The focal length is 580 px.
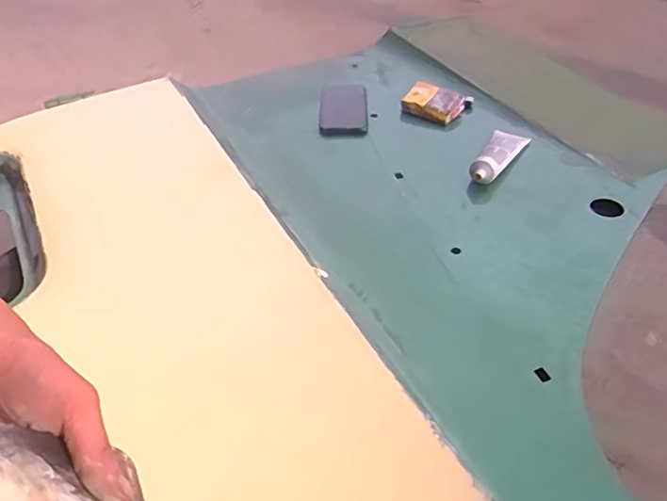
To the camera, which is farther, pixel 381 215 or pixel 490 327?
pixel 381 215

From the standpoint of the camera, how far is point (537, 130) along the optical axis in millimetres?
884

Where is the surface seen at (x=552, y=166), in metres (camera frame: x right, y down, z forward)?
(0.313, -0.120, 0.828)

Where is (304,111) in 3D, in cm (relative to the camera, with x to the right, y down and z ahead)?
(-4.6, -22.3, 93.2)

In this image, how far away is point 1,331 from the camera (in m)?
0.335

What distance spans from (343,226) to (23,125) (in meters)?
0.514

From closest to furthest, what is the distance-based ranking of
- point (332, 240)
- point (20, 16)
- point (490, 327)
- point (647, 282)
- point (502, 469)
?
point (502, 469)
point (490, 327)
point (332, 240)
point (647, 282)
point (20, 16)

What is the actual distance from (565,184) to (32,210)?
0.705 meters

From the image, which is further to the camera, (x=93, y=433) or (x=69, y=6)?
(x=69, y=6)

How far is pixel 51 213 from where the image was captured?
2.392ft

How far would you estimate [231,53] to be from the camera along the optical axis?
5.588 ft

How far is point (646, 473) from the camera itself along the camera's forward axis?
29.96 inches

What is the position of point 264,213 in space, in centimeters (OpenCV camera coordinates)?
(-8.6, -4.6, 71.8)

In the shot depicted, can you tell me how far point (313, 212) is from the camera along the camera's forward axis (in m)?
0.778

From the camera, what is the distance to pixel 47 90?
1.571m

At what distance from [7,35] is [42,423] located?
5.690ft

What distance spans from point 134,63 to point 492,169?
1247mm

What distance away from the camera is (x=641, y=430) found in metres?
0.822

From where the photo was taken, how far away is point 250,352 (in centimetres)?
61.8

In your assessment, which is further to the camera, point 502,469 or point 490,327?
point 490,327

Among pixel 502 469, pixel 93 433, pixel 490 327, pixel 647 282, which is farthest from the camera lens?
pixel 647 282

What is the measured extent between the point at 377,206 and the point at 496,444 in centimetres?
33.4

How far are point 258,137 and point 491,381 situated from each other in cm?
51.8
